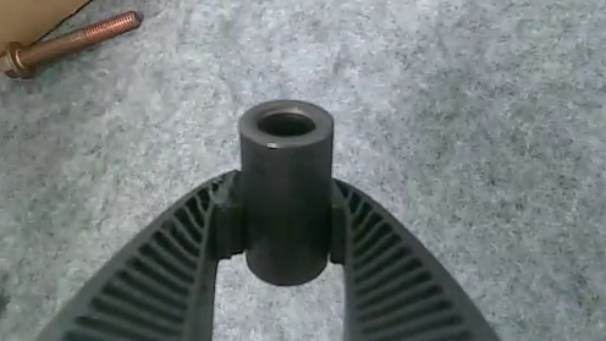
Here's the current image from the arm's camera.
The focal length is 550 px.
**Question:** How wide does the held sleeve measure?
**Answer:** 19 millimetres.

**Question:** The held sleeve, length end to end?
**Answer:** 41 millimetres.

